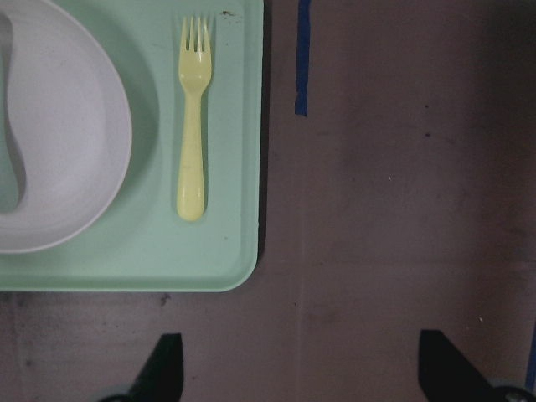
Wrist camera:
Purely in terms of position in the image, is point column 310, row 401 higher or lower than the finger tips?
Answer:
lower
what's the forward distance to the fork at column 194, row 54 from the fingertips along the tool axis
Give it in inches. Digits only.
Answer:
6
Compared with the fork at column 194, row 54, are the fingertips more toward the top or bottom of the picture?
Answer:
bottom
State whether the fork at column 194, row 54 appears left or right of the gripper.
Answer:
left
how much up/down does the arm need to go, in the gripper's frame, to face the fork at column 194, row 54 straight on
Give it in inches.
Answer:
up: 6
